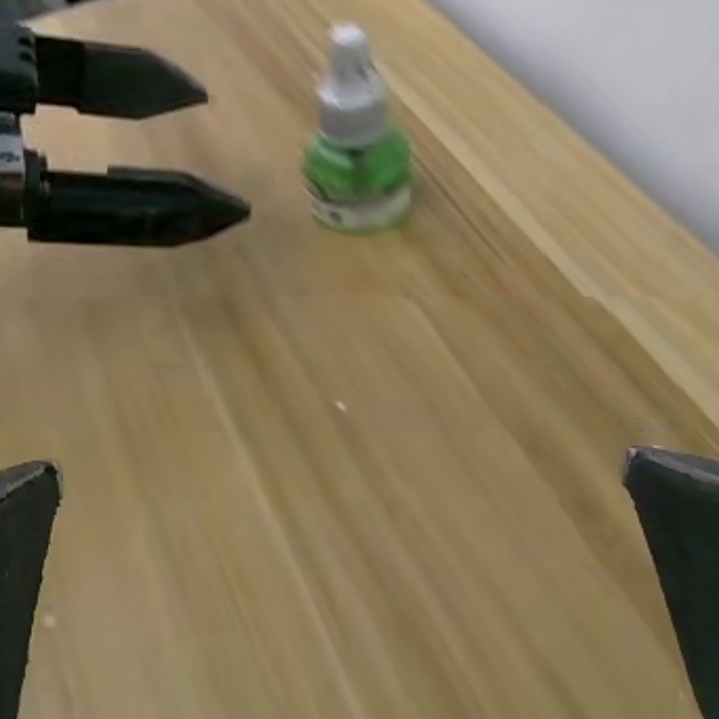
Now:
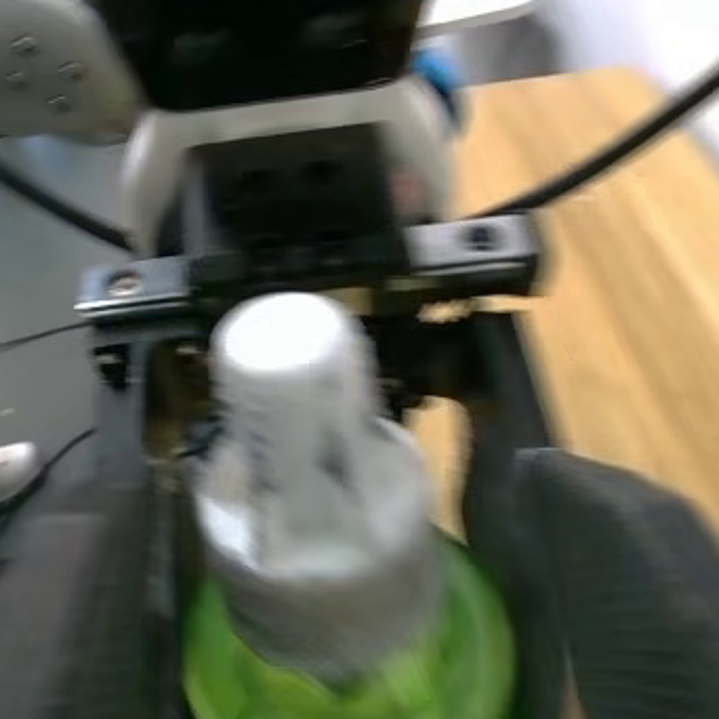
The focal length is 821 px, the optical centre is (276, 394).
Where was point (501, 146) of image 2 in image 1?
[212, 31]
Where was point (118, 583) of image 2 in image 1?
on the gripper
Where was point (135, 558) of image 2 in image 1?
on the gripper
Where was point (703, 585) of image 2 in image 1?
on the gripper
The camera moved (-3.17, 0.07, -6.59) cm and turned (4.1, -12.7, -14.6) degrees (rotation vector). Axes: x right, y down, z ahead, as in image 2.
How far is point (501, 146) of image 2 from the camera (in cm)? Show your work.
In image 1: (212, 31)
Lens distortion: small
Without the rotation = (212, 31) rotated by (-4.1, 12.7, 14.6) degrees = (478, 111)
Shift in y = 111 - 146 = -35 px
Pixels from centre = 111 - 394 = -283 px
Depth = (focal length * move down - pixels from centre * move ahead) / shift = (821 * 0.07 - (-283) * (-6.59)) / (-35) = (57.47 - 1864.97) / (-35) = -1807.5 / (-35) = 51.6 cm
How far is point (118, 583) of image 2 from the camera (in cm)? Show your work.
In image 1: it moves with the camera, so can't triangulate
Estimated depth ≈ 7.5 cm
